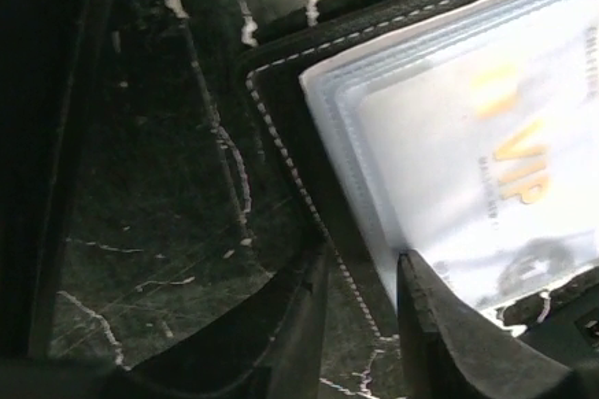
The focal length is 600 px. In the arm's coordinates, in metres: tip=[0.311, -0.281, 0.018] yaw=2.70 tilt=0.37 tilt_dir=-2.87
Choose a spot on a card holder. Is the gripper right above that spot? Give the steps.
Card holder: at (274, 65)
Spot straight below the gripper: (354, 248)
Error right in the image ≈ -0.015 m
Error up in the image ≈ 0.054 m
Image right, in the arm's axes = (cos(yaw), sin(yaw)) = (cos(2.70), sin(2.70)) = (-0.904, 0.427)
Image up, in the arm's axes = (-sin(yaw), cos(yaw)) = (-0.427, -0.904)
Move = error right · image right + error up · image up = -0.015 · (-0.904, 0.427) + 0.054 · (-0.427, -0.904) = (-0.009, -0.055) m
Target = tip + move = (0.311, -0.281) + (-0.009, -0.055) = (0.302, -0.336) m
Length of the move = √((-0.009)² + (-0.055)²) = 0.056 m
Lined up (within 0.02 m)? 0.056 ≥ 0.02, so no
